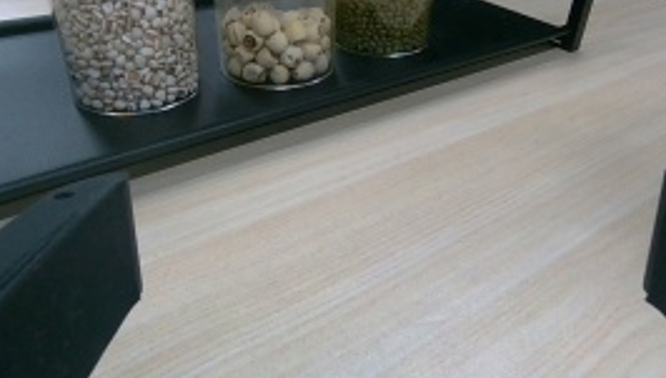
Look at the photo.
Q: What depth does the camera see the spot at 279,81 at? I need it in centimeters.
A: It's roughly 27.5 centimeters from the lens.
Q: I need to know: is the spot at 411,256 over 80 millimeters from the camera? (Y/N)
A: Y
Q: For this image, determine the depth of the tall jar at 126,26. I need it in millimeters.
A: About 220 millimeters from the camera.
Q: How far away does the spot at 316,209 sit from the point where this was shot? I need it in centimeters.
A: It's roughly 20.6 centimeters from the lens.
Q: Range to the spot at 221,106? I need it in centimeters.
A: It's about 25.7 centimeters away.
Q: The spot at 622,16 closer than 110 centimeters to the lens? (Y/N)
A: Y
